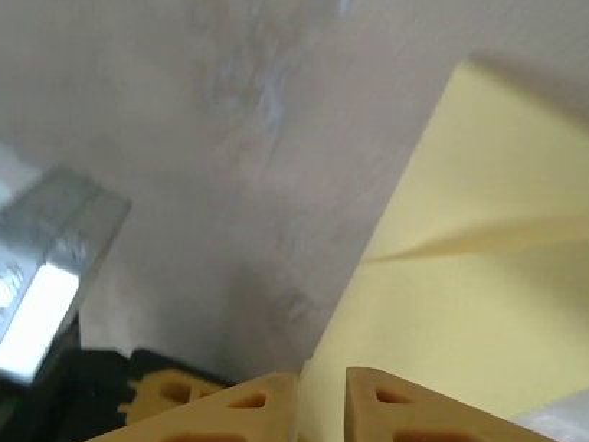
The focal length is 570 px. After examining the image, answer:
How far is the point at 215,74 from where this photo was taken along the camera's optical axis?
0.673 feet

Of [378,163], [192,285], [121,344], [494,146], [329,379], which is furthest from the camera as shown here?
[121,344]

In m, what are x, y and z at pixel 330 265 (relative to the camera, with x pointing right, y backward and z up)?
(0.011, -0.176, -0.014)

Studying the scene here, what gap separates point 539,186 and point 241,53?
4.39 inches

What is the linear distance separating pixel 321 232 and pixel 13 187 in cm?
8.6

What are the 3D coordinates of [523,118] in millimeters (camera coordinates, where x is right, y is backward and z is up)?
(53, -127, 24)

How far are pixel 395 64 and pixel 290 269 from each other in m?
0.076

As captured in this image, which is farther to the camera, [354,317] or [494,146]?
[354,317]

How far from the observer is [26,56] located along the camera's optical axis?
32.5 cm

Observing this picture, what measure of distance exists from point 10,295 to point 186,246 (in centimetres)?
10.0

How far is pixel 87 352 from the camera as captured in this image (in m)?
0.190

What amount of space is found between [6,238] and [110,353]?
74mm

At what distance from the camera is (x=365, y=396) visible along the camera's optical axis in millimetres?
81

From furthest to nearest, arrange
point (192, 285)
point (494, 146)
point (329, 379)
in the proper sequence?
point (192, 285)
point (329, 379)
point (494, 146)

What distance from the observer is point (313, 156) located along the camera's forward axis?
0.575 feet

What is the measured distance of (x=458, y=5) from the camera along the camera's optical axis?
0.442 ft

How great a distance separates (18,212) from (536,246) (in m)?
0.120

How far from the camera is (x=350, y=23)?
15.9cm

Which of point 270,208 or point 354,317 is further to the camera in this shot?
point 270,208

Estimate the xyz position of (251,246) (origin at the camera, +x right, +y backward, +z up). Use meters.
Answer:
(-0.015, -0.202, -0.009)

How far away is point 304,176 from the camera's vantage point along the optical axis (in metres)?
0.179

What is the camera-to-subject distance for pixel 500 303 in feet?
0.450

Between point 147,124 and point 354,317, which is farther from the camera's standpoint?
point 147,124
